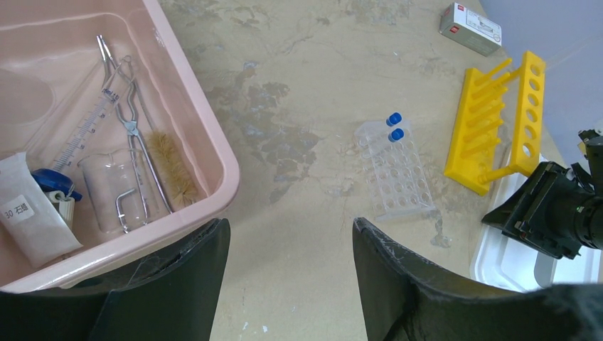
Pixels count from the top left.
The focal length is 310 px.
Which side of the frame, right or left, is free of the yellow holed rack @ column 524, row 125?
left
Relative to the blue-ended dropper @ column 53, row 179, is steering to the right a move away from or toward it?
away from
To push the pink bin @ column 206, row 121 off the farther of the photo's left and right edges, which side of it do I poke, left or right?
left
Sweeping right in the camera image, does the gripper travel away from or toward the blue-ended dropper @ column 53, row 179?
away from
